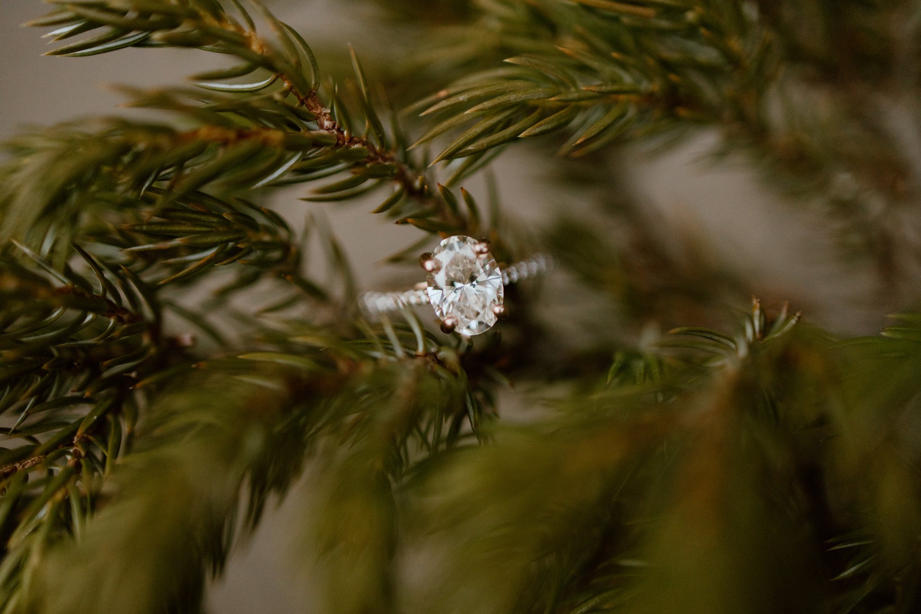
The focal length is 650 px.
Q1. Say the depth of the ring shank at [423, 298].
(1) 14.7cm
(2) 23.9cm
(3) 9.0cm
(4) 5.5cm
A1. (4) 5.5cm

